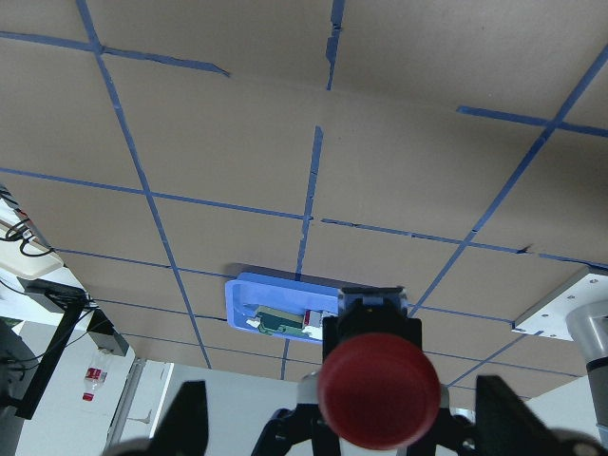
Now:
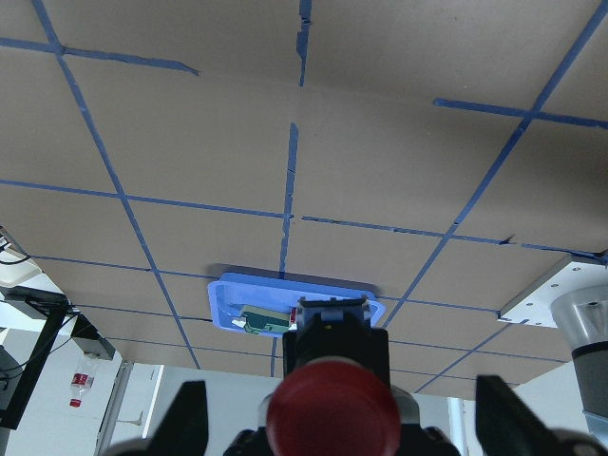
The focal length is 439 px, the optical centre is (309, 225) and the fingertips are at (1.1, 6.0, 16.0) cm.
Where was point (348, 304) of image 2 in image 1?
[386, 291]
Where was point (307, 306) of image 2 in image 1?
[347, 292]
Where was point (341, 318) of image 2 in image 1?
[381, 303]
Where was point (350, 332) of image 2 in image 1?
[389, 316]
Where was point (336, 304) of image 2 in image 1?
[376, 291]
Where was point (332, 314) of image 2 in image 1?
[372, 300]
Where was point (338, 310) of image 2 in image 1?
[378, 296]
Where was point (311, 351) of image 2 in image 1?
[355, 330]
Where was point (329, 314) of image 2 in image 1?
[369, 300]
